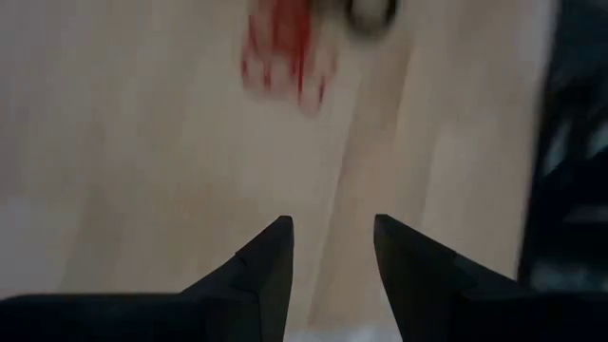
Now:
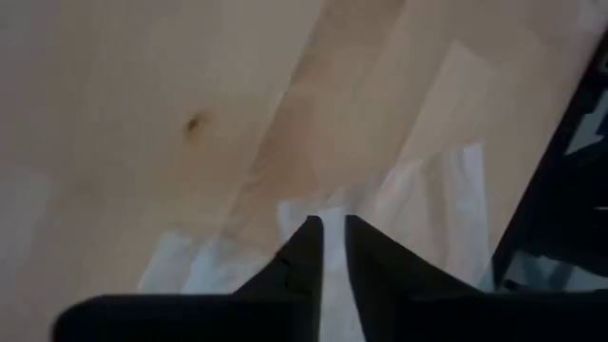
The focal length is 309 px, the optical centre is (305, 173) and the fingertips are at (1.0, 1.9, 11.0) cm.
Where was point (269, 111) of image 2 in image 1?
[324, 222]
